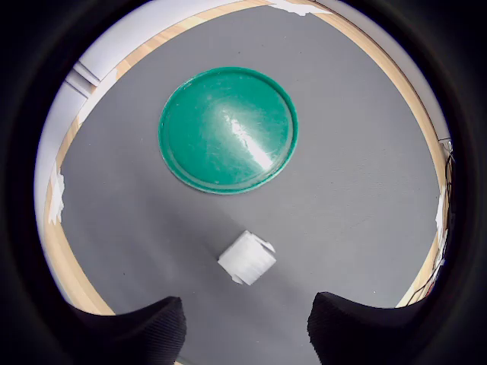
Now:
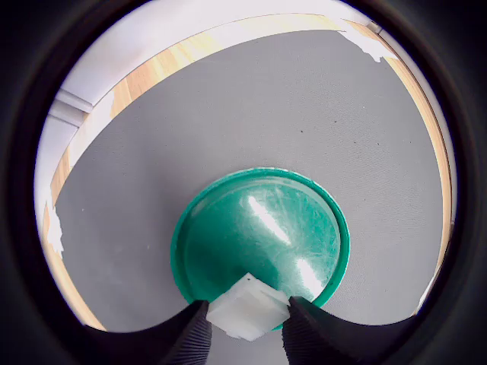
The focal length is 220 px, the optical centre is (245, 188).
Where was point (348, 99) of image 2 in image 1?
[274, 36]
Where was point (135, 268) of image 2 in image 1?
[127, 167]
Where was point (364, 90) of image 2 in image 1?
[287, 31]
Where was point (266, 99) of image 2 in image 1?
[216, 45]
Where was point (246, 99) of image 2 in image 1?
[204, 48]
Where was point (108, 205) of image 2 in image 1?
[112, 128]
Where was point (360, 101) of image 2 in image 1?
[283, 36]
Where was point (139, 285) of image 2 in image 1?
[129, 184]
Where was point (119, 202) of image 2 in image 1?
[121, 122]
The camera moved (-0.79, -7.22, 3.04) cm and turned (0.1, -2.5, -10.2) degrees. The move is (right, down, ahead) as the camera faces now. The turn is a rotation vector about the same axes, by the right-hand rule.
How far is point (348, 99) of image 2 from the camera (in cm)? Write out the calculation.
Same point in image 1: (274, 36)
Lens distortion: too large to triangulate
Estimated depth ≈ 10.1 cm
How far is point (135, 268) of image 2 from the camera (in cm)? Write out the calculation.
Same point in image 1: (127, 167)
Lens distortion: too large to triangulate
Estimated depth ≈ 9.6 cm
